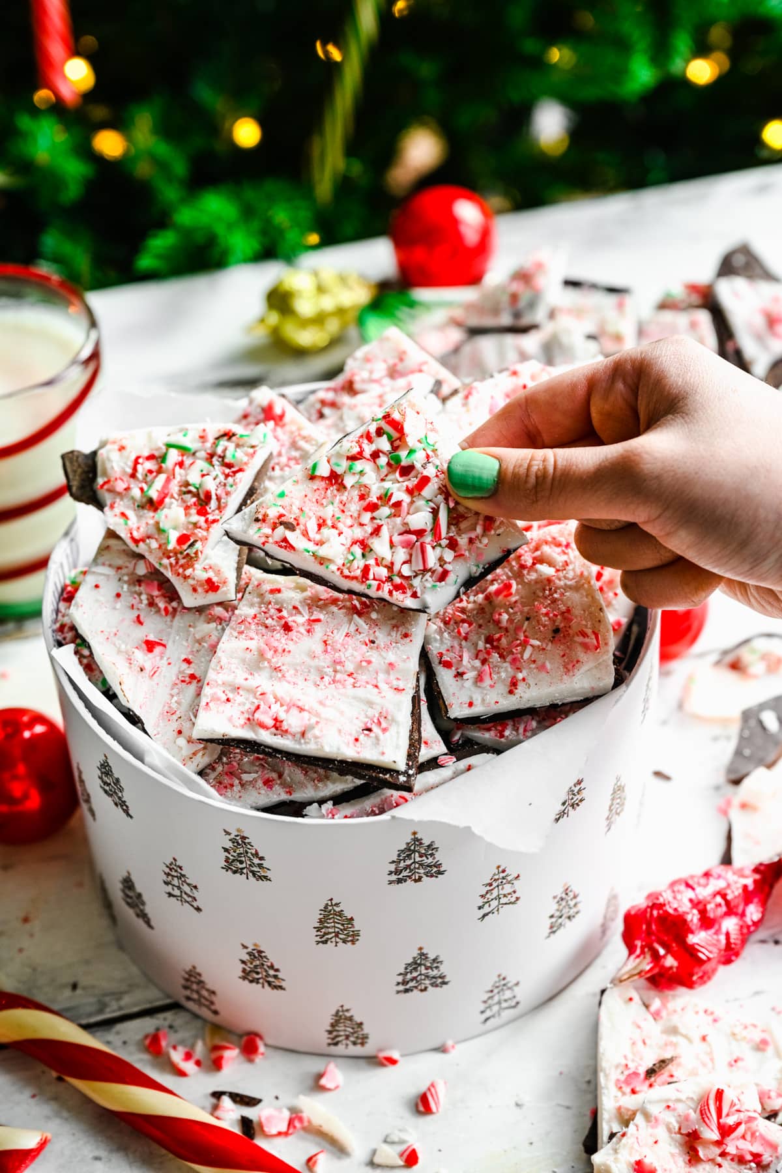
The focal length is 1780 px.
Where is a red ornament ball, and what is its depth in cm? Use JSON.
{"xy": [443, 237], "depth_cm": 69.7}
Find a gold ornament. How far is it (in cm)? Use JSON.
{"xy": [313, 306], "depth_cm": 69.0}
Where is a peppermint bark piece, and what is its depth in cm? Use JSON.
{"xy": [380, 516], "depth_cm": 47.1}
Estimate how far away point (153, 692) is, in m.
0.48
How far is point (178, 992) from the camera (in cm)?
52.9
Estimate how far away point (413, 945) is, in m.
0.49
